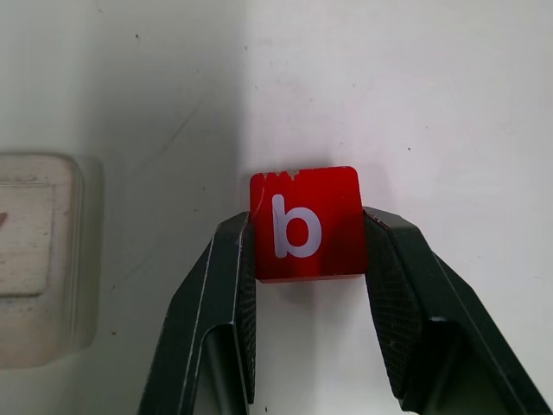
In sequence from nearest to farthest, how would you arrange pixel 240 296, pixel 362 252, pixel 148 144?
1. pixel 240 296
2. pixel 362 252
3. pixel 148 144

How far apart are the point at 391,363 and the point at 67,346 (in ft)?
0.30

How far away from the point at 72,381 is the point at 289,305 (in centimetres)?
6.8

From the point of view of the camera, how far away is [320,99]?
0.401ft

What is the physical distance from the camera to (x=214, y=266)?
0.07 meters

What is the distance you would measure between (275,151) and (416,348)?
7.7cm

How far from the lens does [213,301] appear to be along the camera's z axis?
6.2 cm

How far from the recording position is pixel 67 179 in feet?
0.35

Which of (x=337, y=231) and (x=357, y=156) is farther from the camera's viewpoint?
(x=357, y=156)

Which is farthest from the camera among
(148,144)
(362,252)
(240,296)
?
(148,144)

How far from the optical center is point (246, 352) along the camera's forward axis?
0.07 metres

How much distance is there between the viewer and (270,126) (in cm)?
12.0

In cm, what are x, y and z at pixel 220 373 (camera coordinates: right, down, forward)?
(-0.9, 3.0, 6.1)

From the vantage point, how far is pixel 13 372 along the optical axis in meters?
0.10

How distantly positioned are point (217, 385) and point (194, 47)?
0.369 ft

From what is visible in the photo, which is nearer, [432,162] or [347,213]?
[347,213]

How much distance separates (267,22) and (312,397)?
0.426ft

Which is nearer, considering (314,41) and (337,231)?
(337,231)

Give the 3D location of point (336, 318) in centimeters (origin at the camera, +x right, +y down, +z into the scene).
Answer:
(2.0, 3.5, 10.6)

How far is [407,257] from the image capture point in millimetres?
68

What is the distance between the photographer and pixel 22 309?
0.10m

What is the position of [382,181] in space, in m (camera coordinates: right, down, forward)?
(0.038, -0.009, 0.117)
